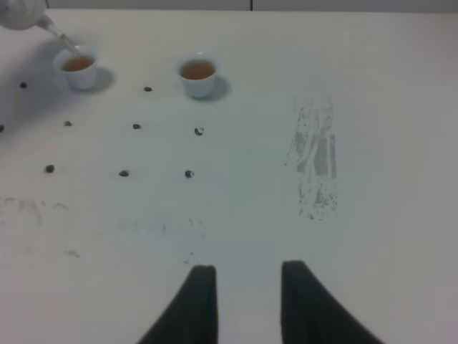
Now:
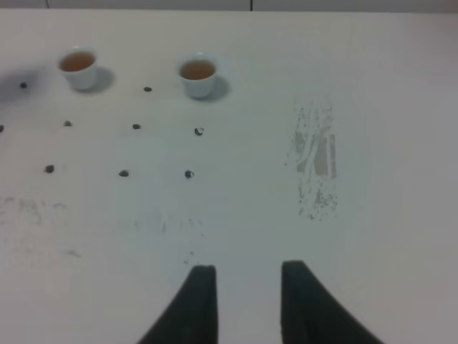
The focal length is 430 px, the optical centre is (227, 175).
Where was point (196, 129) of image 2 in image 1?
[196, 129]
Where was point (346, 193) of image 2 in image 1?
[345, 193]
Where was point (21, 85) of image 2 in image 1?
[21, 85]
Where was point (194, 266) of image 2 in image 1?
[194, 266]
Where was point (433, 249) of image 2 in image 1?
[433, 250]
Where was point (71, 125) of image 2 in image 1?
[71, 125]
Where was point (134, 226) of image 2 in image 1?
[133, 226]
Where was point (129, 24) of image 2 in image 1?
[129, 24]
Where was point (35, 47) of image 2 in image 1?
[35, 47]
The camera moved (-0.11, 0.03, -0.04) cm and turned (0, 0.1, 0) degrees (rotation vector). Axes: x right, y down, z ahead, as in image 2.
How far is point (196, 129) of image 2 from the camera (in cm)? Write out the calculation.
Match in image 1: (196, 129)
Lens distortion: small
Without the rotation = (196, 129) rotated by (0, -0.1, 0) degrees = (195, 129)
Parallax in x = 195 - 196 = -1 px, too small to triangulate
Depth ≈ 52.9 cm
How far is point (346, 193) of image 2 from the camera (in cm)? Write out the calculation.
Match in image 1: (345, 193)
Lens distortion: small
Without the rotation = (345, 193) rotated by (0, -0.1, 0) degrees = (344, 193)
Parallax in x = 344 - 346 = -2 px, too small to triangulate
Depth ≈ 45.2 cm
